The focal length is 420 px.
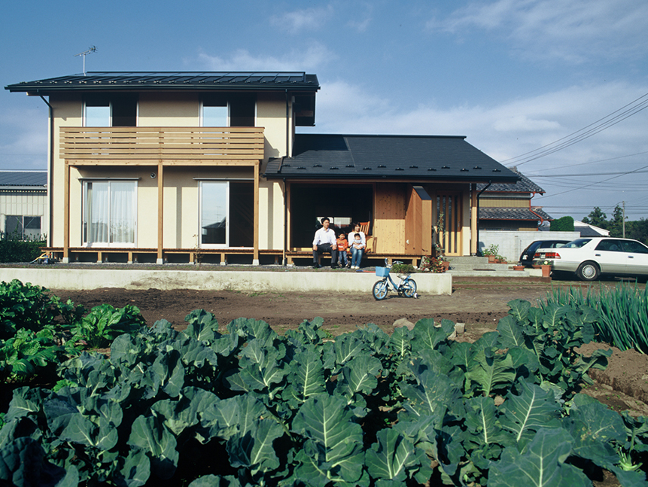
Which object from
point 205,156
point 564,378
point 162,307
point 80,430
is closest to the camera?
point 80,430

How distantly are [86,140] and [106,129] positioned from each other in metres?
0.75

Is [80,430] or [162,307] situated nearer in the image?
[80,430]

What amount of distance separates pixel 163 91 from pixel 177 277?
24.2 feet

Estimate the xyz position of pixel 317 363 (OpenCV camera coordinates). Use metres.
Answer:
(-0.03, 0.57, 1.95)

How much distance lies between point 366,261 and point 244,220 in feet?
14.2

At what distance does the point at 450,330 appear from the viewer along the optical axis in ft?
8.54

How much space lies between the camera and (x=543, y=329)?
2.79 metres

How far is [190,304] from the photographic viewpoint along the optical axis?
7804 millimetres

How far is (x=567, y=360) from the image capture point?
2.78 meters

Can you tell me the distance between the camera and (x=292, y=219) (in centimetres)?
1617

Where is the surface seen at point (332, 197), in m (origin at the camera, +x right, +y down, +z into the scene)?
(0.35, -1.97, 17.94)

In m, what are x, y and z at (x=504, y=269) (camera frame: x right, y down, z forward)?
(5.72, 0.82, 13.30)

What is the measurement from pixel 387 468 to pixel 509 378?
1051 mm

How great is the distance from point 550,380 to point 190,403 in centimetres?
218

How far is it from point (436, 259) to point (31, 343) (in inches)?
415

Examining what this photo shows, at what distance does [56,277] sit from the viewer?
9504mm

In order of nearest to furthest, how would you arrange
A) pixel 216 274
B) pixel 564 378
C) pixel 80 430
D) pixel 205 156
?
pixel 80 430 < pixel 564 378 < pixel 216 274 < pixel 205 156

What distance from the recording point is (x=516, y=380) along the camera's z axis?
2.14 metres

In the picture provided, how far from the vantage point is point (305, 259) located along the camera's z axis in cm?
1433

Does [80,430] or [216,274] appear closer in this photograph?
[80,430]

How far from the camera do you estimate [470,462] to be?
1499 millimetres

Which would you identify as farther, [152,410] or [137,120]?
[137,120]
